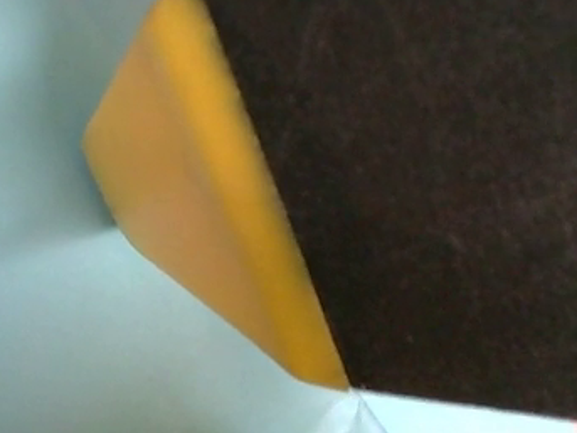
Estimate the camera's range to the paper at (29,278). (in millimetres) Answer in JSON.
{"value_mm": 81}
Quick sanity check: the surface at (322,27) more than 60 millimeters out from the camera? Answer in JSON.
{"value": false}
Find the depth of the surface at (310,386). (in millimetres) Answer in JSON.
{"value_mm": 99}
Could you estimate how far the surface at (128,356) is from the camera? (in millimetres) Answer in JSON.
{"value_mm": 86}
